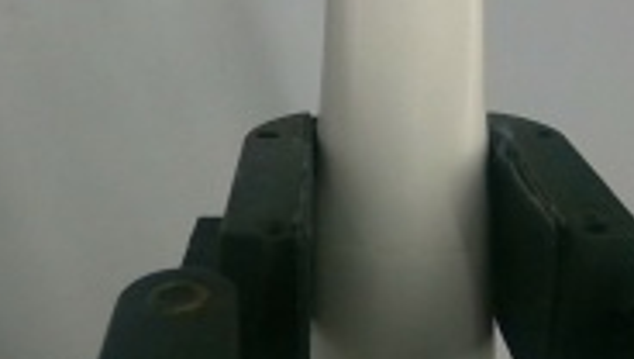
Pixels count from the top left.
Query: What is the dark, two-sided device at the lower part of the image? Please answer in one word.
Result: Gripper
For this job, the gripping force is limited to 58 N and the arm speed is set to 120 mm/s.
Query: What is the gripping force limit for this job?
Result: The gripping force limit for this job is 58 N.
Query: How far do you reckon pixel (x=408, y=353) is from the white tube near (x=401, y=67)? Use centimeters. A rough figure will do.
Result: 4 cm.
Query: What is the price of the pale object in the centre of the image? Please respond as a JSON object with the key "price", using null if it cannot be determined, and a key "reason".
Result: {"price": null, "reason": "The price cannot be determined from the photo."}
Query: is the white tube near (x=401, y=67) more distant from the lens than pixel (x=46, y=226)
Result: No.
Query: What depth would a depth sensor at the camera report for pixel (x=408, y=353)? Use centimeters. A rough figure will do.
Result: 9 cm.
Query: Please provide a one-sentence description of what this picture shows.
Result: A smooth white object stands upright between the two dark jaws of a gripper, against a plain grey background.
